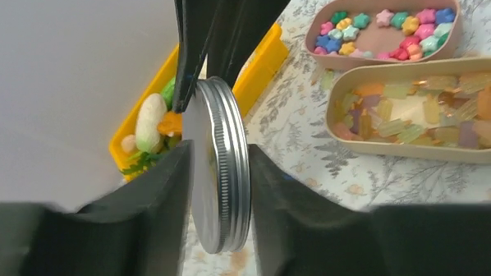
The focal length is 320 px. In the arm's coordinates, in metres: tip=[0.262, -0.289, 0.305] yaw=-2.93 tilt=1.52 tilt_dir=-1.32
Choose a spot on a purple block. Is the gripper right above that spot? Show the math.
Purple block: at (468, 138)
Where the gripper would land: (218, 149)
Offset right in the picture ≈ 0.109 m
Offset up in the picture ≈ 0.091 m
Picture right, in the arm's axes = (cos(yaw), sin(yaw)) = (cos(-2.93), sin(-2.93)) = (-0.978, -0.210)
Picture up, in the arm's axes = (-sin(yaw), cos(yaw)) = (0.210, -0.978)
Move = offset right × picture right + offset up × picture up = 0.109 × (-0.978, -0.210) + 0.091 × (0.210, -0.978) = (-0.087, -0.112) m
Goal = tip + move = (0.262, -0.289) + (-0.087, -0.112) = (0.175, -0.401) m
Length of the move = √((-0.087)² + (-0.112)²) = 0.142 m
Lined up (within 0.02 m)? 0.142 ≥ 0.02, so no
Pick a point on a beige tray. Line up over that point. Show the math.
Beige tray: at (377, 74)
Where the gripper would land: (218, 149)
Offset right in the picture ≈ 0.053 m
Offset up in the picture ≈ 0.199 m
Picture right, in the arm's axes = (cos(yaw), sin(yaw)) = (cos(-2.93), sin(-2.93)) = (-0.978, -0.210)
Picture up, in the arm's axes = (-sin(yaw), cos(yaw)) = (0.210, -0.978)
Move = offset right × picture right + offset up × picture up = 0.053 × (-0.978, -0.210) + 0.199 × (0.210, -0.978) = (-0.010, -0.206) m
Goal = tip + move = (0.262, -0.289) + (-0.010, -0.206) = (0.252, -0.495) m
Length of the move = √((-0.010)² + (-0.206)²) = 0.206 m
Lined up to begin with (within 0.02 m)? 0.206 ≥ 0.02, so no
